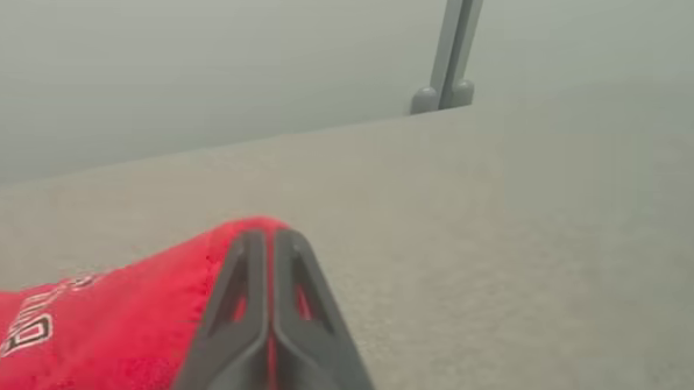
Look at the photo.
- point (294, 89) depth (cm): 78
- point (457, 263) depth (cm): 34
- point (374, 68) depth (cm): 82
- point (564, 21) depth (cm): 96
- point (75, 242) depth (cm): 32
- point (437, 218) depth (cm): 38
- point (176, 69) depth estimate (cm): 68
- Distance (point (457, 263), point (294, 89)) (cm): 49
